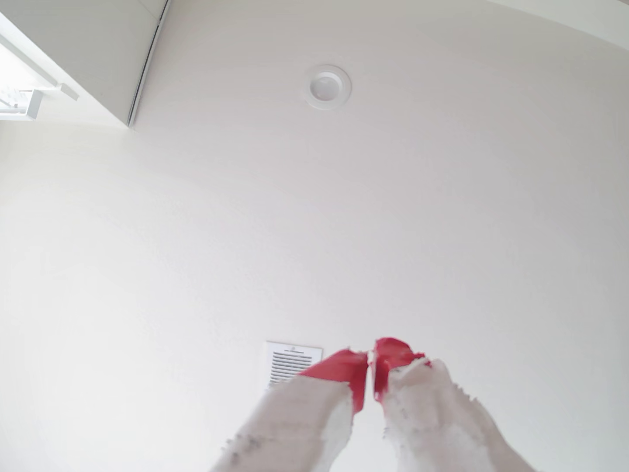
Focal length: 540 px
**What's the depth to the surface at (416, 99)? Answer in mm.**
663 mm, roughly.

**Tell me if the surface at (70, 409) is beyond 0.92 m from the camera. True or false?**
False.

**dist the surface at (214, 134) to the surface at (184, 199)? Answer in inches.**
Looks like 3.6 in.

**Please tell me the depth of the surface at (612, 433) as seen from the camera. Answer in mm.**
Estimated at 624 mm.

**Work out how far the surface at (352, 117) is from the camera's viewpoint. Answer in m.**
I'd say 0.663 m.

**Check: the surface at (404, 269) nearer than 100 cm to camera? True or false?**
True.

